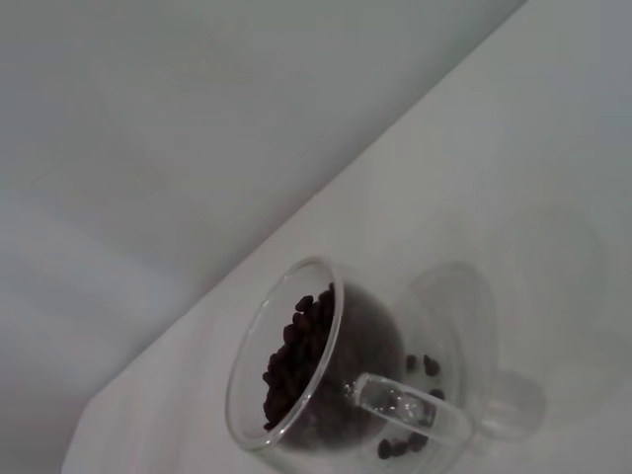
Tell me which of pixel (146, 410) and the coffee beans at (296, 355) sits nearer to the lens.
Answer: the coffee beans at (296, 355)
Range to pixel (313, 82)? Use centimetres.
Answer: about 44.2 centimetres
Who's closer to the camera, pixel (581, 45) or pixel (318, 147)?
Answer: pixel (581, 45)
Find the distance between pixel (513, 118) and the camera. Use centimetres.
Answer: about 31.1 centimetres
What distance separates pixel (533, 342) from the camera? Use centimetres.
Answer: about 23.4 centimetres
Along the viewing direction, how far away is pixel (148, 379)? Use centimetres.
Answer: about 64.7 centimetres
